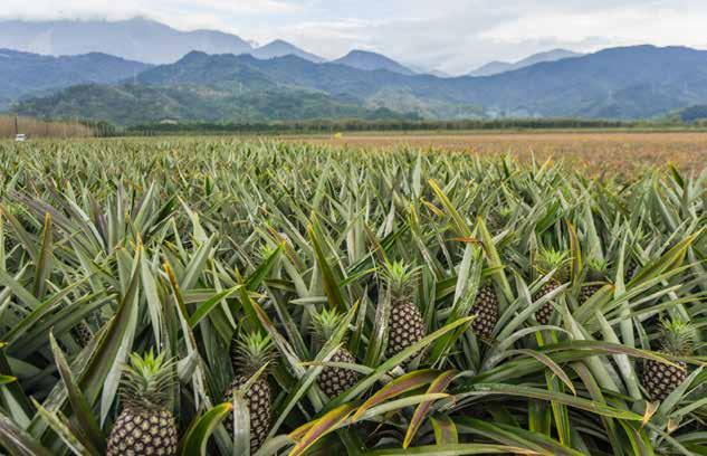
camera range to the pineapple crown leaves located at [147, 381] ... 1.30 m
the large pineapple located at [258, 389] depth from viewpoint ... 1.30 m
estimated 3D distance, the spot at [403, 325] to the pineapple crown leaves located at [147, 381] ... 0.58 m
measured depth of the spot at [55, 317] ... 1.31 m
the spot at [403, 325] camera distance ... 1.31 m
